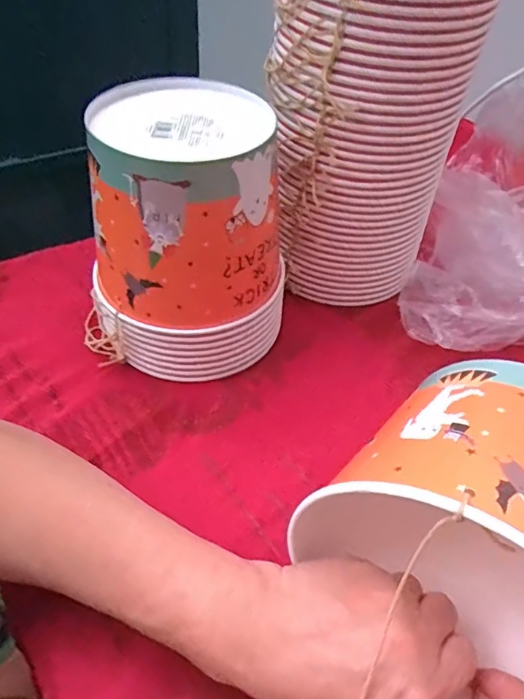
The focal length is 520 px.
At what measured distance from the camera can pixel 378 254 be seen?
1.654 ft

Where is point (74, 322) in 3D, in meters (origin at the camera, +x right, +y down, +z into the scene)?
(-0.172, -0.025, 0.474)

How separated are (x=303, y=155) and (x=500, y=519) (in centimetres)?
32.0

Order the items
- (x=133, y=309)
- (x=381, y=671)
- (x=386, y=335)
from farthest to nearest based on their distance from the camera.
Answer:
(x=386, y=335) > (x=133, y=309) > (x=381, y=671)

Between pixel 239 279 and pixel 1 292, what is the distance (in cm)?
27.6

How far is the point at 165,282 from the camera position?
37.3 cm

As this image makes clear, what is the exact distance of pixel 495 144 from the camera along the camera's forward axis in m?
0.637

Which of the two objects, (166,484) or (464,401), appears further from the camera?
(166,484)

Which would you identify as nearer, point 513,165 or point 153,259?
point 153,259

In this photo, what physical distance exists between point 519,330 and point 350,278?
0.162 m

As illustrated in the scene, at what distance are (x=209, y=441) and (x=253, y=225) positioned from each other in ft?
0.543

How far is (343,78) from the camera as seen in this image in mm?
376

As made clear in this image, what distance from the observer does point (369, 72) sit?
15.09 inches

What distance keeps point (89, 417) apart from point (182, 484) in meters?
0.098

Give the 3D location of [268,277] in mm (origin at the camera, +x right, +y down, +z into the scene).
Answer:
(5, -58, 416)

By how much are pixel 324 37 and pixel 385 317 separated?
0.246m

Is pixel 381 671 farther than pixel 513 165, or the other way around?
pixel 513 165

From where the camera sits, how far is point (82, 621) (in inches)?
12.11

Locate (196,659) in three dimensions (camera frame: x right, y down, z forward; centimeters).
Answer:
(-3.2, 15.1, 25.0)

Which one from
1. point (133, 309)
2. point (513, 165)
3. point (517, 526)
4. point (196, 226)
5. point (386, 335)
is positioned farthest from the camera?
point (513, 165)

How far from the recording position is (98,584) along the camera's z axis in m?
0.259

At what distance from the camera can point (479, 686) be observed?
0.273m

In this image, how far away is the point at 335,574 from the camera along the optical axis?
0.270 meters
